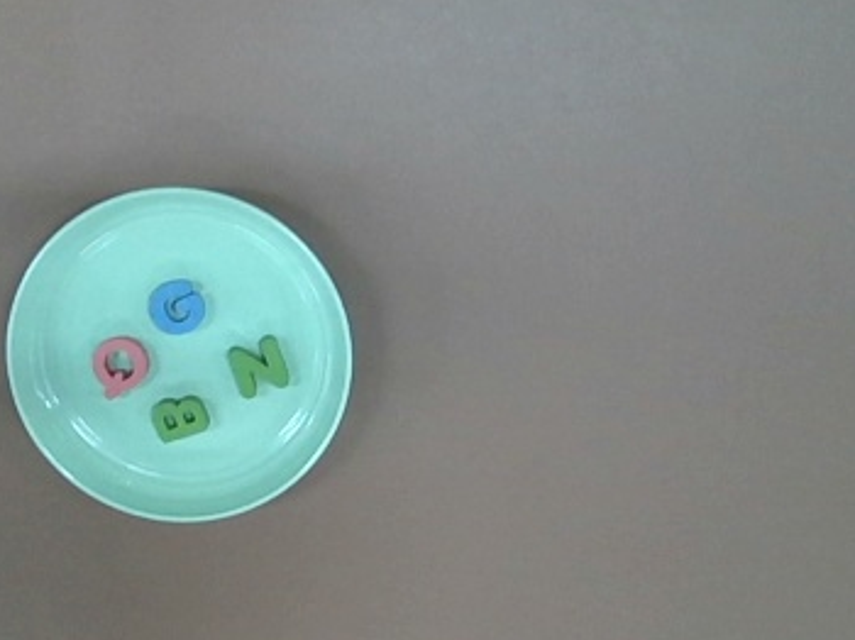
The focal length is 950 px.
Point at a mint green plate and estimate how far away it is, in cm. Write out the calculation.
Pixel: (196, 433)
Endpoints: (8, 355), (350, 355)
Apparent size = 350 - 8 = 342 px
Physical size: about 19.7 cm
Distance = focal length * physical size / apparent size = 950 * 19.7 / 342 = 54.7 cm
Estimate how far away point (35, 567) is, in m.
0.603
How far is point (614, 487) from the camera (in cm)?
58.0
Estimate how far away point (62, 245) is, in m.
0.532
